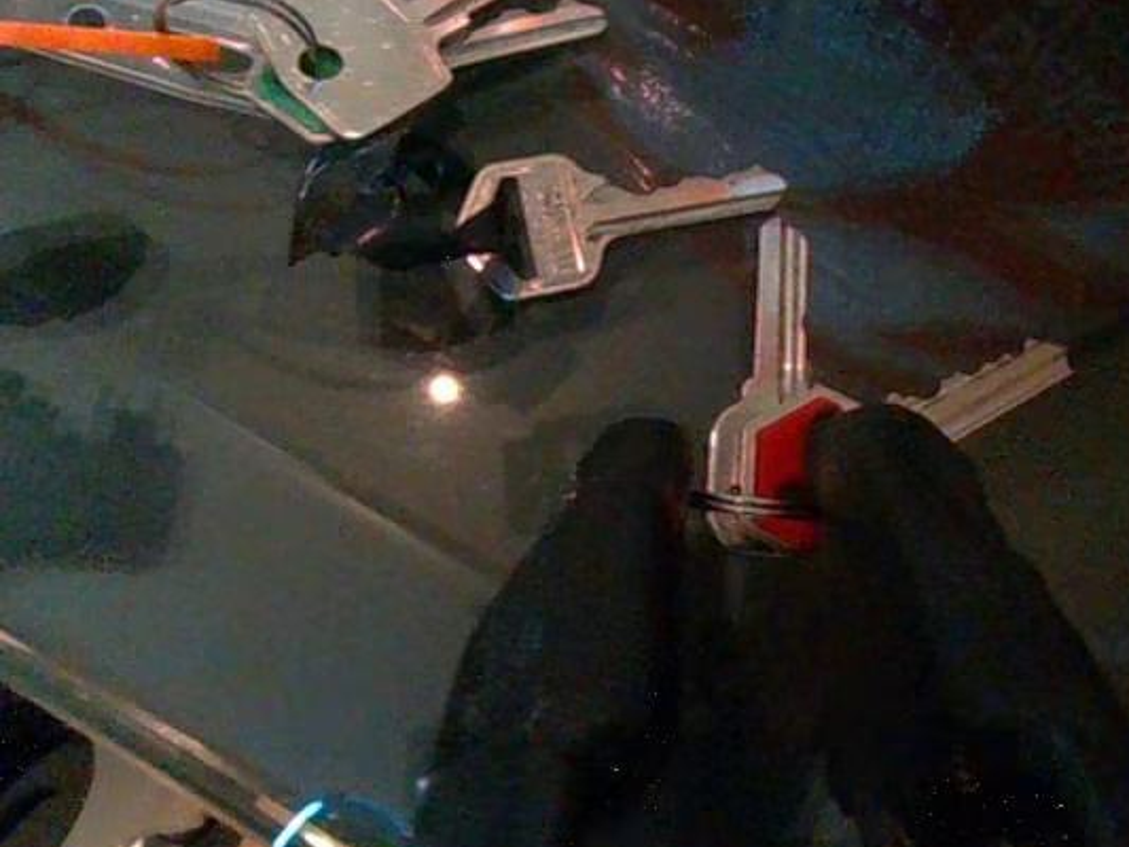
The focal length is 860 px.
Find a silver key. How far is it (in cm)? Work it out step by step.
Position in the image: (572, 212)
Opposite edges: (521, 229), (782, 180)
Size in the image = √((782 - 521)² + (229 - 180)²) = 266 px
Real size ≈ 3.7 cm
Distance = focal length × real size / size in the image = 860 × 3.7 / 266 = 12.0 cm
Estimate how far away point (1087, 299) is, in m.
0.124
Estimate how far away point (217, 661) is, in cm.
10.1
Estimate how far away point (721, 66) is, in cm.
13.7
